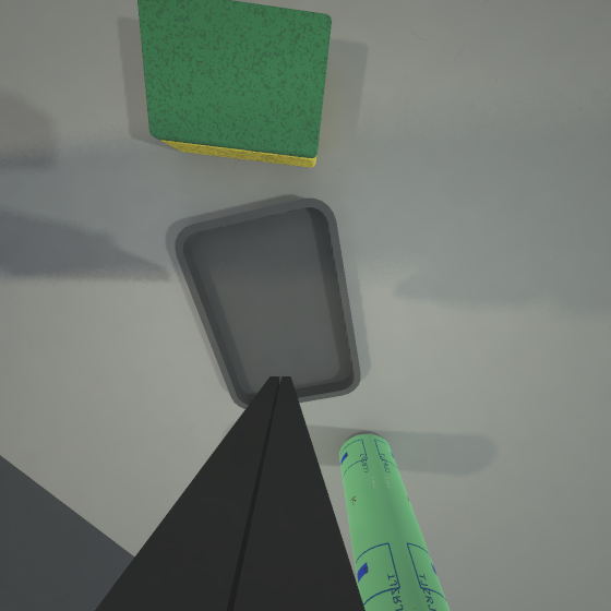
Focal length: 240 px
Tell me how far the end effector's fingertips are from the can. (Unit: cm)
15.7 centimetres
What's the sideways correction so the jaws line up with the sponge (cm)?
Left: 2.6 centimetres
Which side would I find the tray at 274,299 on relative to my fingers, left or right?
Left
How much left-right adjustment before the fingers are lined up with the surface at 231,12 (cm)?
Left: 2.5 centimetres
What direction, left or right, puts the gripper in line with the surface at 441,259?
Right
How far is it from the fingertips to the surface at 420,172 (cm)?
16.9 centimetres
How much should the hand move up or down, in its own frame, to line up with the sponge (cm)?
Up: 13.1 centimetres
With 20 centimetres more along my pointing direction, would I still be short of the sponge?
No
